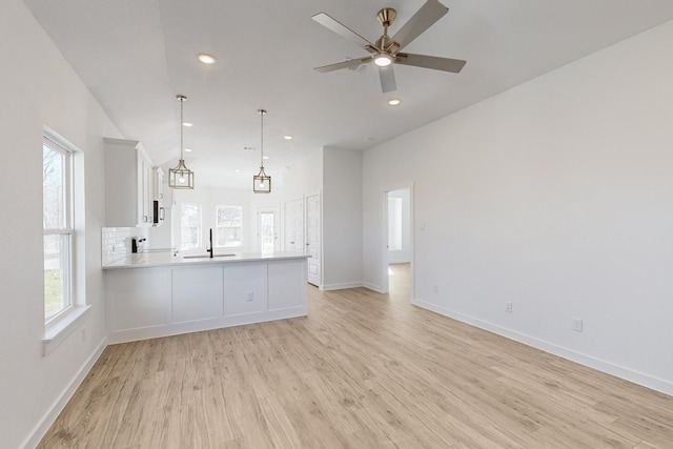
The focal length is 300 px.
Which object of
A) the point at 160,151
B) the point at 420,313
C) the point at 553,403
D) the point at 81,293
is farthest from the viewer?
the point at 160,151

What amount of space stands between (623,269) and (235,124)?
5077 millimetres

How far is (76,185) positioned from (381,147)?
4721 mm

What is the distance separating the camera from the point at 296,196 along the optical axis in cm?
755

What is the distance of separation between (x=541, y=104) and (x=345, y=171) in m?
3.69

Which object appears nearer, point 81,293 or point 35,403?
point 35,403

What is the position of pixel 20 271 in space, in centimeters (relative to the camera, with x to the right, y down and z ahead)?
(-188, 28, 177)

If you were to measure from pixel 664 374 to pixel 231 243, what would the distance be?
10.3 meters

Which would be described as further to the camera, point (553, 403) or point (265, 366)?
point (265, 366)

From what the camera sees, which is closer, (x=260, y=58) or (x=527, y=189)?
(x=260, y=58)

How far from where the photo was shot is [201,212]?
9828mm

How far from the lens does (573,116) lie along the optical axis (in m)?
3.01

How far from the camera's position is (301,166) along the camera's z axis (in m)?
7.22

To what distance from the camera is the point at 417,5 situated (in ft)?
7.09

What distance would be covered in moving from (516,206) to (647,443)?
7.60 feet

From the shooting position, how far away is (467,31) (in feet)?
8.07

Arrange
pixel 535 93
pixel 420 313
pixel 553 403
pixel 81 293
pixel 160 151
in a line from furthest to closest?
1. pixel 160 151
2. pixel 420 313
3. pixel 535 93
4. pixel 81 293
5. pixel 553 403

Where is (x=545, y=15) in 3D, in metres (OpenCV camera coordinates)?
(1.63, -1.63, 2.31)

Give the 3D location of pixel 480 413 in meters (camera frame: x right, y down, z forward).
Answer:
(1.05, 1.38, 2.16)

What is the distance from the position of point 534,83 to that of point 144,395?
4.87m

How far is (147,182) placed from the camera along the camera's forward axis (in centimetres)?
421

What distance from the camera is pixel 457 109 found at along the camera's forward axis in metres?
4.20

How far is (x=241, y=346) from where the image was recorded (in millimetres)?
3375
